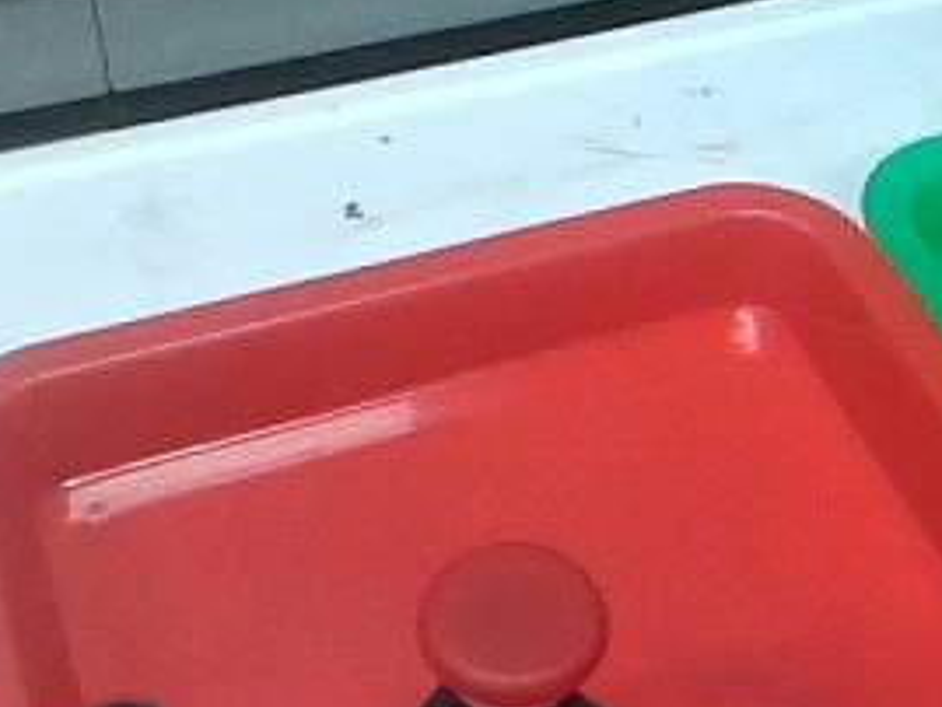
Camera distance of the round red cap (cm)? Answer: 33.8 cm
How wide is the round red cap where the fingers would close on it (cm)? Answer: 3.6 cm
